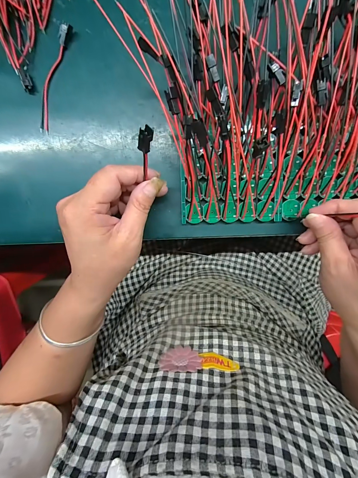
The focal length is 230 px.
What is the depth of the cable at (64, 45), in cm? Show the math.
Edges: (67, 23), (41, 129)
Physical size: about 10.7 cm
Size in pixels = sqrt((67 - 41)^2 + (129 - 23)^2) = 109 px
Distance = focal length * physical size / size in pixels = 230 * 10.7 / 109 = 22.6 cm
